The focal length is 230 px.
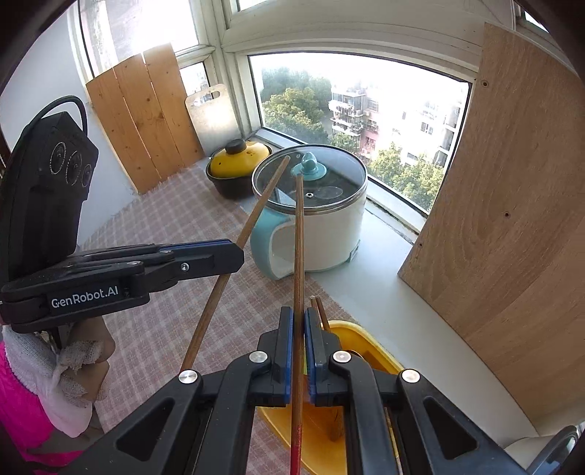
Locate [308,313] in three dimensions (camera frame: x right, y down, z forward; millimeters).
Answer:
(7, 30, 112)

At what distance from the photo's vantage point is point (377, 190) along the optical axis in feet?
1.524

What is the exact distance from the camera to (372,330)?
314mm

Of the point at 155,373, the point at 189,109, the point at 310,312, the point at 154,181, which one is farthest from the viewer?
the point at 154,181

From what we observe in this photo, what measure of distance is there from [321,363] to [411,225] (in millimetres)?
412

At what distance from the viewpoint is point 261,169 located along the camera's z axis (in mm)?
326

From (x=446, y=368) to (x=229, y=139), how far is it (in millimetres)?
857

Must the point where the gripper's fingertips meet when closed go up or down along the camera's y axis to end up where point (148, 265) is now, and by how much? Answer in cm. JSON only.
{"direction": "up", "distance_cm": 3.1}

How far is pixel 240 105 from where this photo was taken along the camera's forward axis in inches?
24.37

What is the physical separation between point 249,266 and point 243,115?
564 mm

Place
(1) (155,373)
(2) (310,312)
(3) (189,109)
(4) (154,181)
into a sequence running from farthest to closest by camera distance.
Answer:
(4) (154,181) → (3) (189,109) → (1) (155,373) → (2) (310,312)

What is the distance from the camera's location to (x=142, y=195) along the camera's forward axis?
606 millimetres

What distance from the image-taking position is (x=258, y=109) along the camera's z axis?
0.651 metres

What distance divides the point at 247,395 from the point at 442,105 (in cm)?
41.0

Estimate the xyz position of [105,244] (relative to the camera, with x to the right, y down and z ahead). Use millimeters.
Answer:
(-568, -29, 500)

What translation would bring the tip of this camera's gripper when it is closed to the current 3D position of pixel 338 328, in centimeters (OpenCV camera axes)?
(3.8, 3.0, 6.1)

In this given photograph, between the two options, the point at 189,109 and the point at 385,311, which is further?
the point at 189,109

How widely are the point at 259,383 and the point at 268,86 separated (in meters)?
0.731

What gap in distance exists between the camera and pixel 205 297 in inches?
14.73

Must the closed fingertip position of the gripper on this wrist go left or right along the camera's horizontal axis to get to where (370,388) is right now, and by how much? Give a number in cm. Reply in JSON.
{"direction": "right", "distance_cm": 2.4}

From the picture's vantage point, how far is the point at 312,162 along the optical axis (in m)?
0.284

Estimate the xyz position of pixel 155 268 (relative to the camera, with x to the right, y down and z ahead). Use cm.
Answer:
(-6.6, 0.7, 9.2)

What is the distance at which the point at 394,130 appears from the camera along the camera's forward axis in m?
0.350

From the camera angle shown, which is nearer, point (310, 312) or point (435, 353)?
point (310, 312)

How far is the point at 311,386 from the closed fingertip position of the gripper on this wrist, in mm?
61

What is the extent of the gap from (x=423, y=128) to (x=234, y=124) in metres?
0.613

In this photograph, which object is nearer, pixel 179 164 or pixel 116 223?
pixel 116 223
